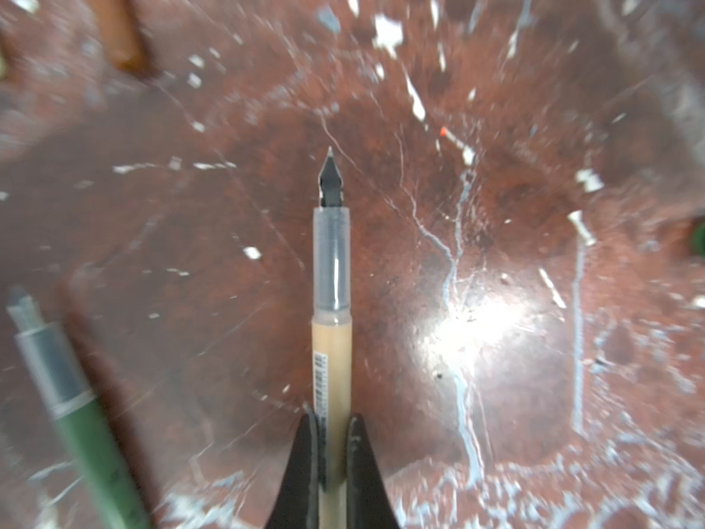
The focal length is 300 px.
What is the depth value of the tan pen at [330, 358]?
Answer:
8.4 cm.
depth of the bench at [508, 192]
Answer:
10.5 cm.
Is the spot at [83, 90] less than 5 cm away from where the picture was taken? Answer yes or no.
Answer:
No.
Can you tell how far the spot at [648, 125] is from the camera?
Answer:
10.4 cm.
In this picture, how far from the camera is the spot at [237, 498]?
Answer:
11.3 cm.
